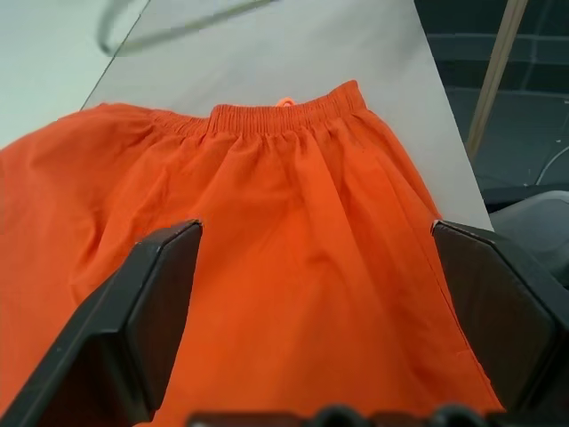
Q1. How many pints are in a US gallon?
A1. There are 8 pints in a US gallon.

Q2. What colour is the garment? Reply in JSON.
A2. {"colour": "orange"}

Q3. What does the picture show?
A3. A bright orange garment with a gathered elastic edge lies on a pale surface, seen between two dark gripper jaws.

Q4. which is nearer, the spot at (418, 312) or the gathered waistband located at (284, 116)
A4. The spot at (418, 312).

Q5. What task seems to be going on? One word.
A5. Folding

Q6. What depth would a depth sensor at the camera report for the spot at (520, 404)? Give it in inches. Round it.
A6. 3 inches.

